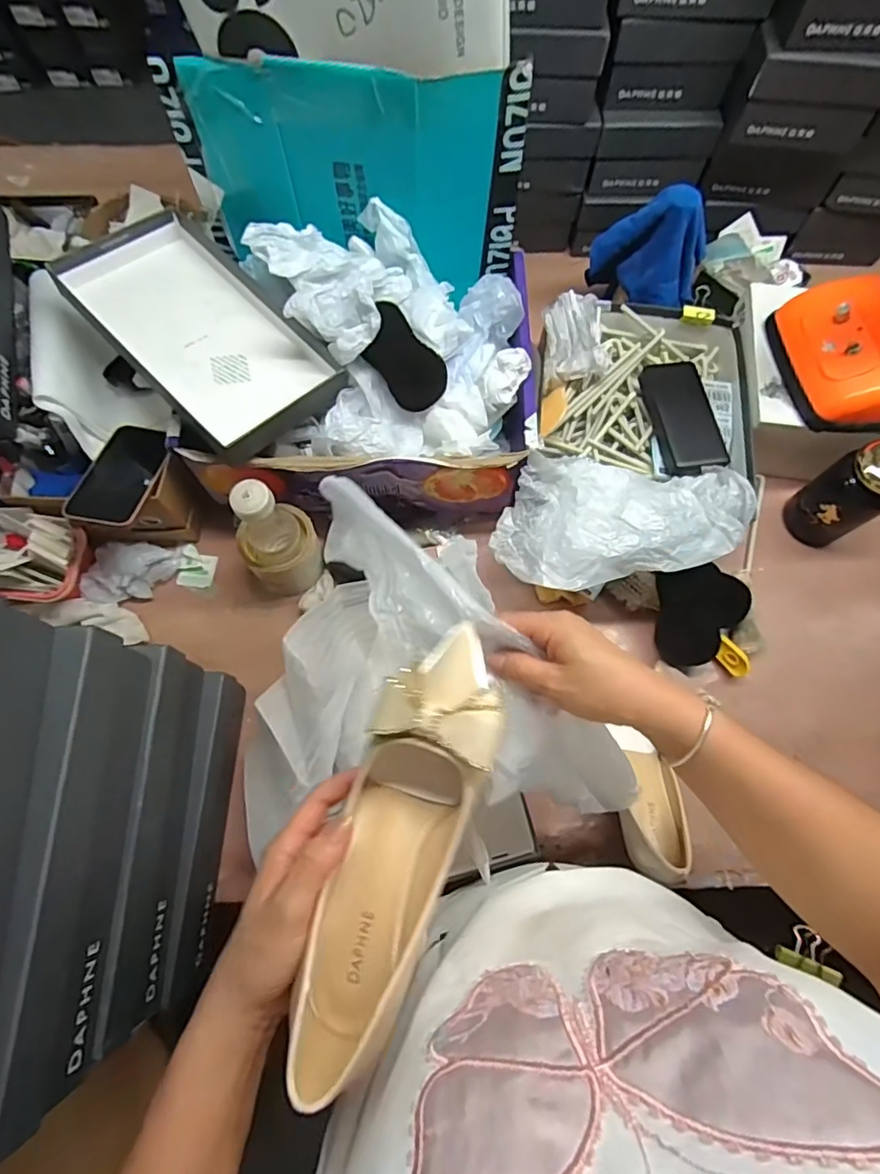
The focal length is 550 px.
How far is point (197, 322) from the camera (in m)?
0.59
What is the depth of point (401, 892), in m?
0.28
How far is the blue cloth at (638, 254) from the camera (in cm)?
72.7
